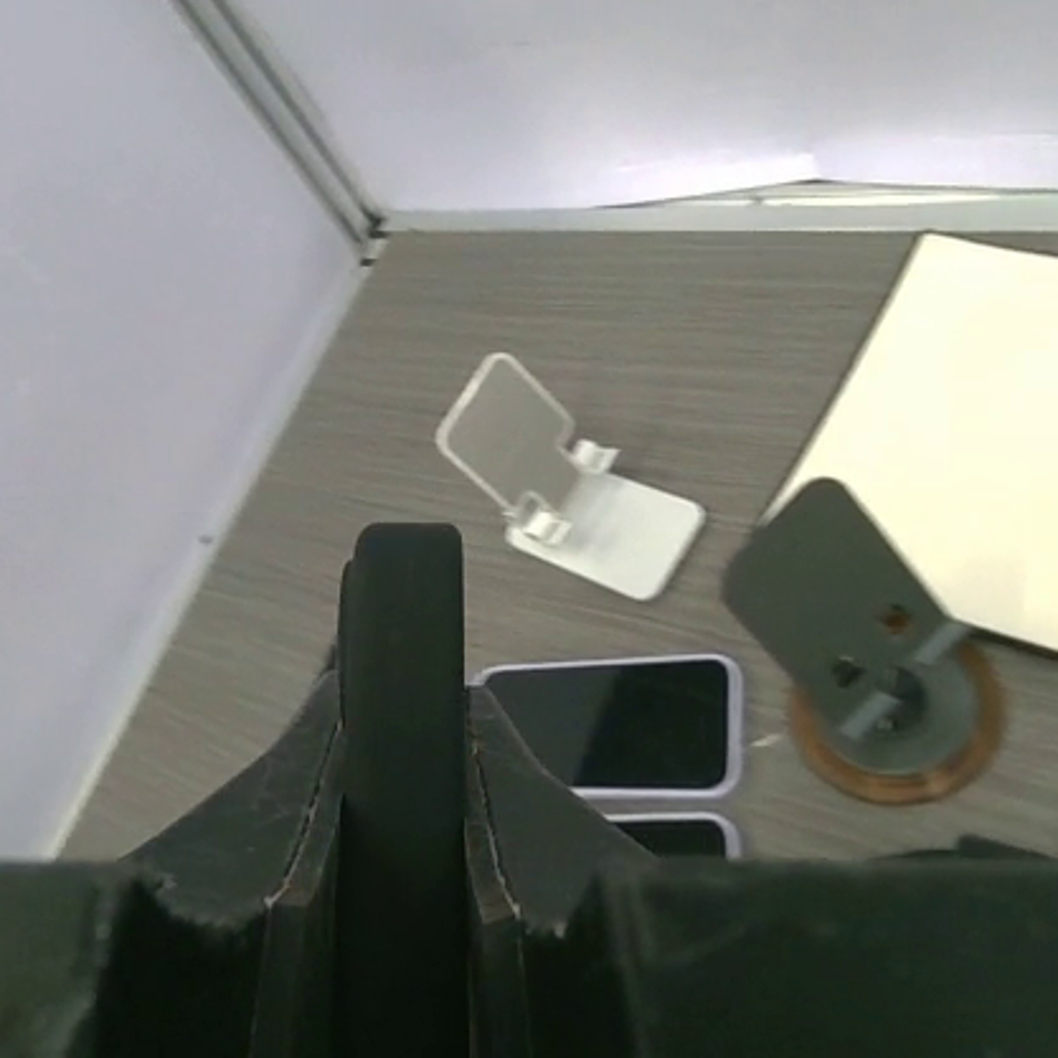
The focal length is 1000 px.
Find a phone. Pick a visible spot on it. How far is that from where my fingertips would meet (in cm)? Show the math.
Where the fingertips would meet: pixel (406, 713), depth ≈ 14.9 cm
Phone: pixel (627, 726), depth ≈ 52.0 cm
Forward = object depth − fingertip depth = 52.0 − 14.9 = 37.1 cm
Right of the fingertips ≈ 10.9 cm
Down from the fingertips ≈ 5.2 cm
Straight-line distance = √(forward² + right² + down²) = √(37.1² + 10.9² + 5.2²) = 39.0 cm
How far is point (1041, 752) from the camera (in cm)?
43.4
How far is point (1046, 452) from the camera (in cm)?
47.5
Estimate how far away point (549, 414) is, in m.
0.55
